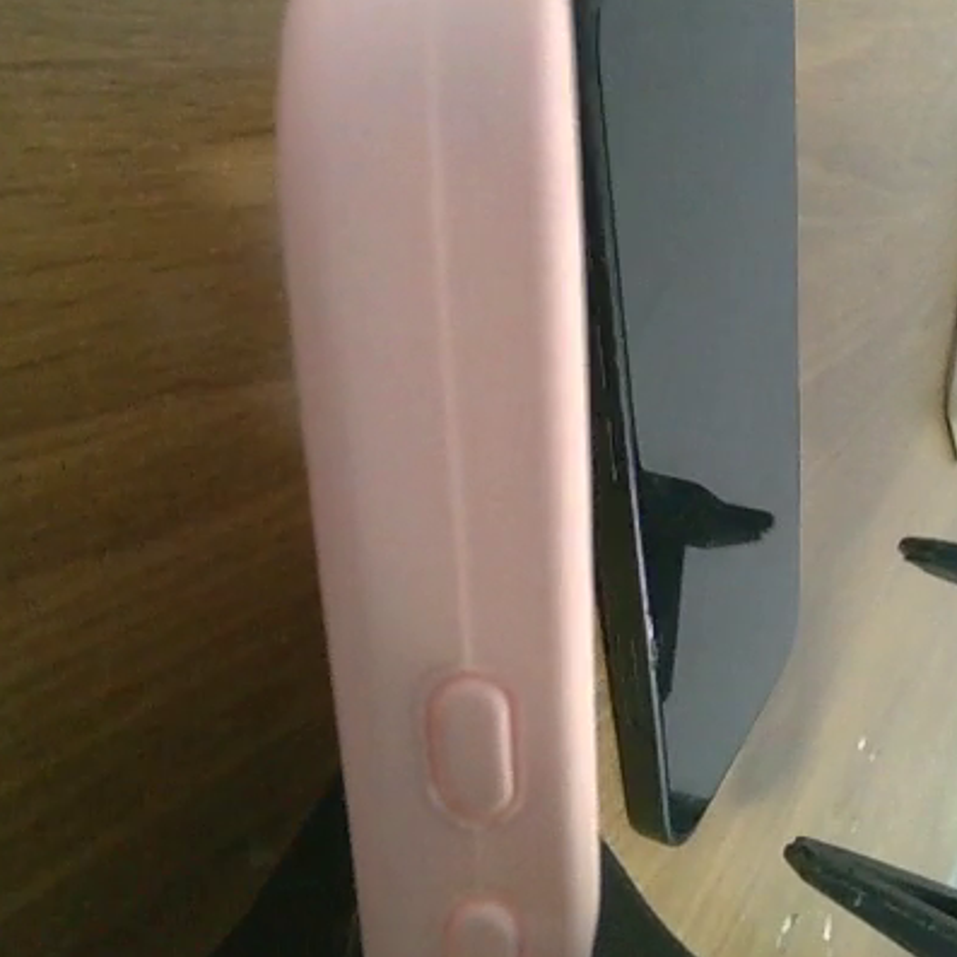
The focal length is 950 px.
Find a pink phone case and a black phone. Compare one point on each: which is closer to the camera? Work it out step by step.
Pink phone case: pixel (427, 59), depth: about 4.5 cm
Black phone: pixel (683, 15), depth: about 12.6 cm
Compare the depths: 4.5 < 12.6
Closer: pink phone case
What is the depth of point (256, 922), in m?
0.061
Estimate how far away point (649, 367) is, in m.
0.131
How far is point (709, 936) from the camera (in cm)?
21.1
